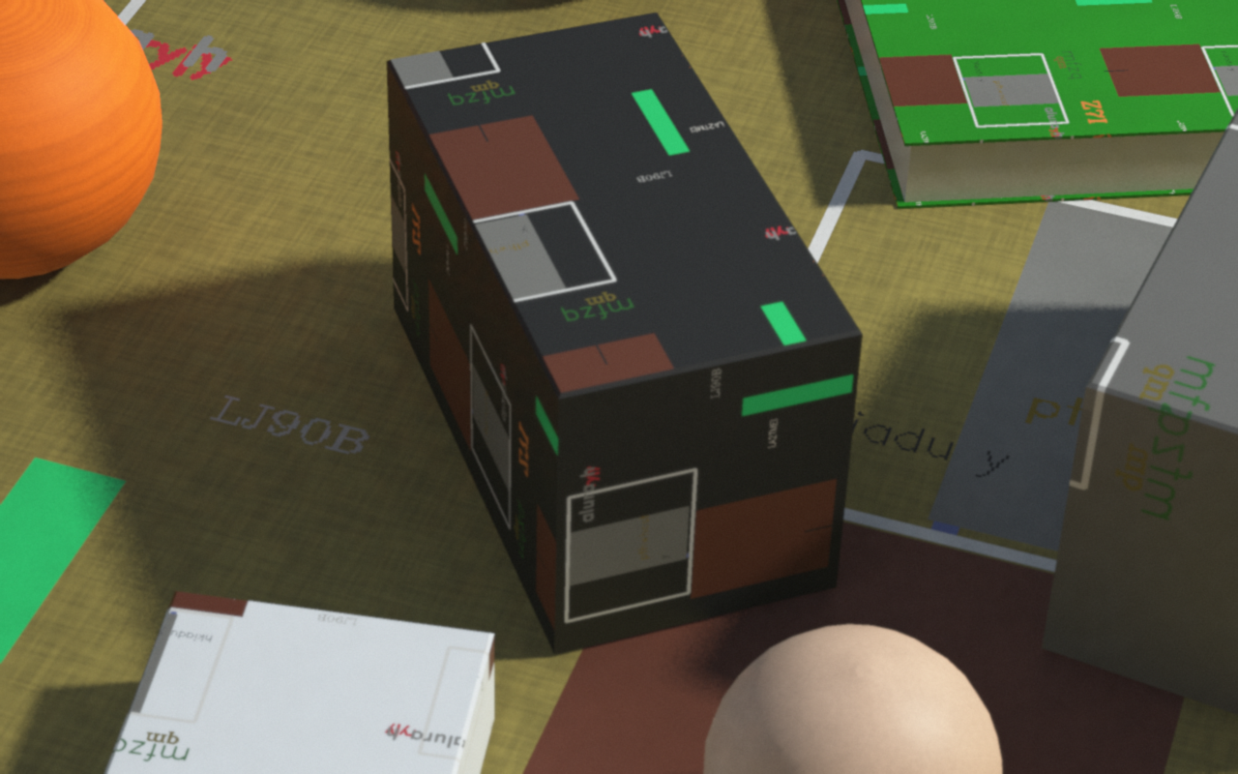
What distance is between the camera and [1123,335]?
599mm

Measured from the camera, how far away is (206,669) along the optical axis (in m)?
0.590

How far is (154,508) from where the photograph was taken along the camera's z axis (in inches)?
26.07

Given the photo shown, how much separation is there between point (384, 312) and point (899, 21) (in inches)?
6.39

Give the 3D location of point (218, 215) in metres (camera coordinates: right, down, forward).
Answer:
(-0.099, -0.042, 0.742)

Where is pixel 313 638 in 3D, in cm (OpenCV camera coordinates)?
(-6.1, 5.0, 59.7)

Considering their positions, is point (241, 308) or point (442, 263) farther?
point (241, 308)

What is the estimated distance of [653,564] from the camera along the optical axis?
62.3 cm

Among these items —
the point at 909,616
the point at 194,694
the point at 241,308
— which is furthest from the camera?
the point at 241,308

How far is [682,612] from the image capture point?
63.6 cm

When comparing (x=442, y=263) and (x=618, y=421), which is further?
(x=442, y=263)

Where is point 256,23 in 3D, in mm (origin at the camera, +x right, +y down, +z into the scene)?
(-97, -97, 805)

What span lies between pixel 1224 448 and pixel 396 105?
0.664 feet

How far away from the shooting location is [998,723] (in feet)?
2.035

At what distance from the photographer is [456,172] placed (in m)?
0.637

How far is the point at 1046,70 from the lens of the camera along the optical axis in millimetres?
763

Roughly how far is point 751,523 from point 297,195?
18.0cm

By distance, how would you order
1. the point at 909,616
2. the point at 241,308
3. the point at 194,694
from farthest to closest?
1. the point at 241,308
2. the point at 909,616
3. the point at 194,694

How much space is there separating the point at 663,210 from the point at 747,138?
0.147m

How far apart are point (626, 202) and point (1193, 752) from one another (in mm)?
163

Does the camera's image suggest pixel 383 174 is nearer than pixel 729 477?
No

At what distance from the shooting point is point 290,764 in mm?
572

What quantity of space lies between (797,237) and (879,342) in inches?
3.72
